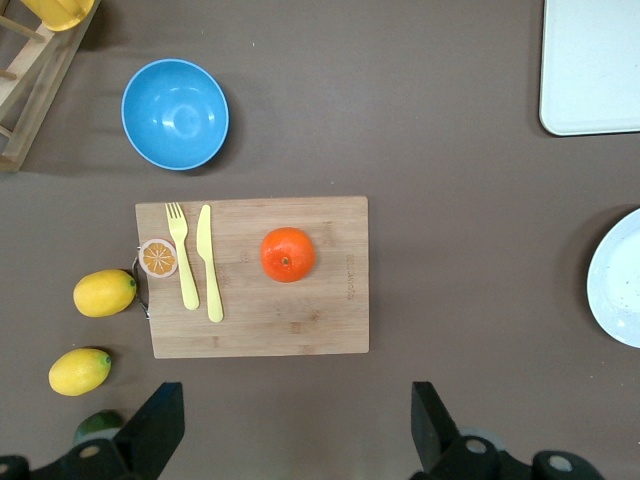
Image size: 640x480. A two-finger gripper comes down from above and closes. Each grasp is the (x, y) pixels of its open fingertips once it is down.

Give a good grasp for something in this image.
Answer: [[62, 347], [104, 388]]

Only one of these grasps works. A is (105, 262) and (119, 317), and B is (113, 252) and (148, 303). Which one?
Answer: A

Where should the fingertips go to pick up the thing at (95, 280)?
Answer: [[91, 265], [126, 315]]

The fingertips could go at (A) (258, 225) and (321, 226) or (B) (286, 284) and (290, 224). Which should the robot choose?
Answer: B

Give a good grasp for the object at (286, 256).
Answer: [[255, 244], [318, 264]]

